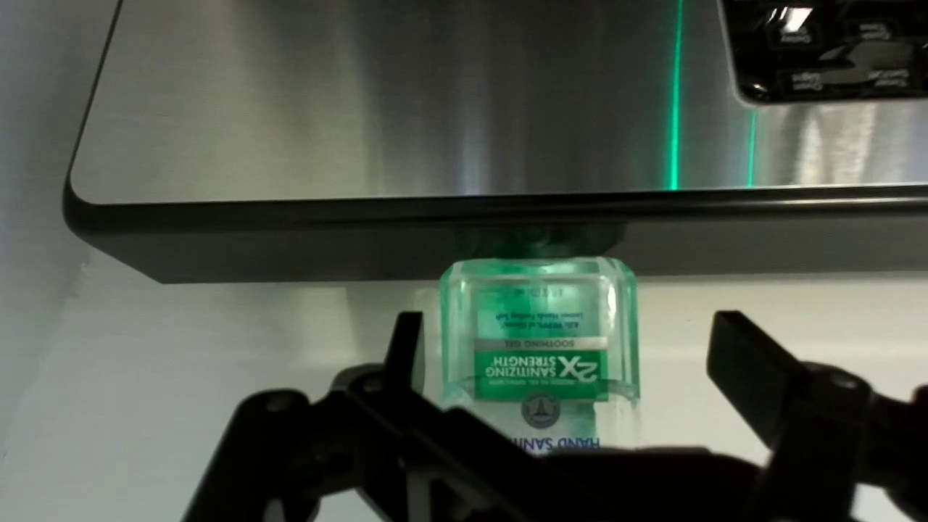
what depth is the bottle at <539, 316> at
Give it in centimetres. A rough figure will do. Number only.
19
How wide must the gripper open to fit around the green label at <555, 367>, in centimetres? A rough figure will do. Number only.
2
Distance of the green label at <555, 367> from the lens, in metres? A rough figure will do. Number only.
0.18
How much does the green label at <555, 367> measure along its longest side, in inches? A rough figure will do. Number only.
2
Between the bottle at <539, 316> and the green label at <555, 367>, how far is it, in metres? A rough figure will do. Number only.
0.02
